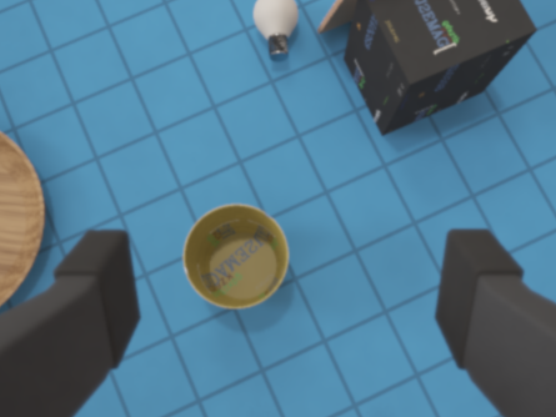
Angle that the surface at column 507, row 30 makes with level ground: 0 degrees
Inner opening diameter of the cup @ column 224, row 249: 6.9 centimeters
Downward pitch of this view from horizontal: 77 degrees
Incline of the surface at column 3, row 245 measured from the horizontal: 0 degrees
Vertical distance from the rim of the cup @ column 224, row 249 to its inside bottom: 6.4 centimeters
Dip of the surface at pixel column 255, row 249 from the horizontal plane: 0 degrees
